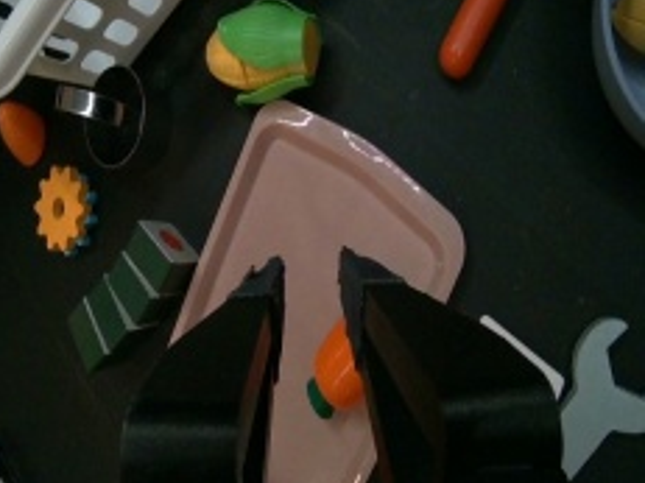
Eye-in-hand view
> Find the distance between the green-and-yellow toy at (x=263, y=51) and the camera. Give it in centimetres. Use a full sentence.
In this image, the depth of the green-and-yellow toy at (x=263, y=51) is roughly 28 cm.
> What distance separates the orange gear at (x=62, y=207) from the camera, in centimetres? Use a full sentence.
In camera coordinates, the orange gear at (x=62, y=207) has a depth of 39 cm.
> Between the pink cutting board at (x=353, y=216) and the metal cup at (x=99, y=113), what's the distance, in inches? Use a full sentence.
From the pink cutting board at (x=353, y=216) to the metal cup at (x=99, y=113) it is 7 in.
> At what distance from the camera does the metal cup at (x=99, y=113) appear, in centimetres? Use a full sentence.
Along the camera's viewing axis, the metal cup at (x=99, y=113) is 30 cm out.
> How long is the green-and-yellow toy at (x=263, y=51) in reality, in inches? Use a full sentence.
Tip to tip, the green-and-yellow toy at (x=263, y=51) measures about 3 in.
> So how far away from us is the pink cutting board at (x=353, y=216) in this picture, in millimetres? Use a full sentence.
The camera is separated from the pink cutting board at (x=353, y=216) by 288 mm.
